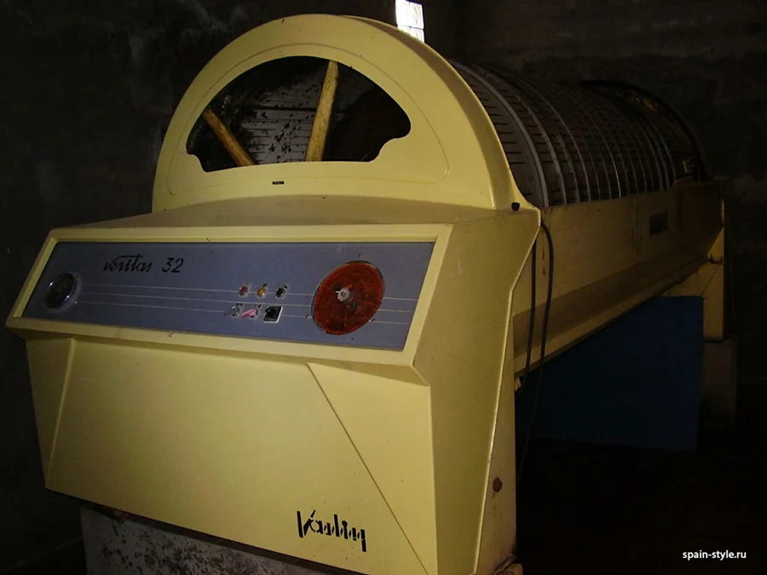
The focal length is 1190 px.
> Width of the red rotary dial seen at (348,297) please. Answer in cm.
23.6 centimeters.
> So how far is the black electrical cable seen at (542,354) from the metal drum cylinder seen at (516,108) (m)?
0.930 meters.
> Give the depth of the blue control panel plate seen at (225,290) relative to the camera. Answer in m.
3.627 meters.
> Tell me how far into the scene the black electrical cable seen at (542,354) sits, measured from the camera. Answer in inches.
162.1 inches.
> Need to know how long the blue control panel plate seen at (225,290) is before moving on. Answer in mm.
1171 millimeters.
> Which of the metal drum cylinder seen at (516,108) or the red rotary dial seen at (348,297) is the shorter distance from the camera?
The red rotary dial.
